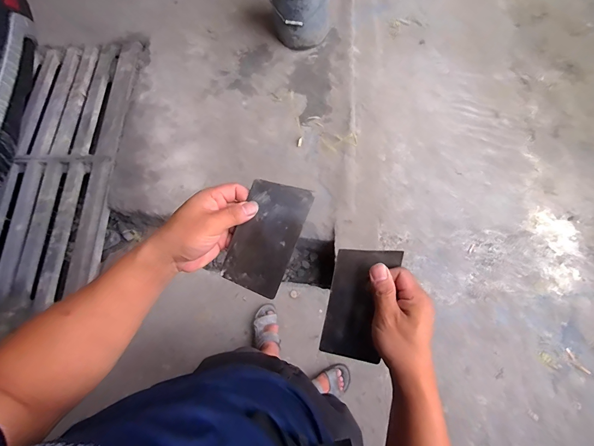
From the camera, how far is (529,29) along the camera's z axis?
1.946 m

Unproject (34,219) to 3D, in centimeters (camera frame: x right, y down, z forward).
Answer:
(-133.2, -1.5, 162.7)

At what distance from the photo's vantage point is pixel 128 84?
1.856 metres

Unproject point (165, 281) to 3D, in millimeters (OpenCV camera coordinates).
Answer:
(-151, 67, 367)

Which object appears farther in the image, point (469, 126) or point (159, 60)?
point (159, 60)

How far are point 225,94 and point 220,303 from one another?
1.136 m

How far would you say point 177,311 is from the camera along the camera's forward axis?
4.892ft

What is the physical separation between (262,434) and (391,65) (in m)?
1.865

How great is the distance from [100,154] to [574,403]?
2.557 metres

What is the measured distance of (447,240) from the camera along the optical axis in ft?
4.743

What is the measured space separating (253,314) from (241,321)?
67mm

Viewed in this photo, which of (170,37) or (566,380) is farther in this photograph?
(170,37)

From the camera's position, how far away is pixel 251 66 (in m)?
1.789

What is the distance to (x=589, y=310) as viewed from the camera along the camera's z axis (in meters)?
1.478

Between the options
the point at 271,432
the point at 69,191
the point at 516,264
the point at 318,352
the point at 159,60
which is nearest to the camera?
the point at 271,432

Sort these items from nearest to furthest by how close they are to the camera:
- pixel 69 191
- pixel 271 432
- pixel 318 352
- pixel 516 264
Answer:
pixel 271 432 < pixel 318 352 < pixel 516 264 < pixel 69 191

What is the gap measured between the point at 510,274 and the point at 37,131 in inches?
102.38

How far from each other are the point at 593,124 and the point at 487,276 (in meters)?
1.122

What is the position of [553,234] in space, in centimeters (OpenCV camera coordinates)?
(125.1, 5.7, 156.3)

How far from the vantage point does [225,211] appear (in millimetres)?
354

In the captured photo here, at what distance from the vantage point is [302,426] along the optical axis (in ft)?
1.144

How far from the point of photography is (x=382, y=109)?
5.432 feet

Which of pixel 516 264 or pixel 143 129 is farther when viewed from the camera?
pixel 143 129
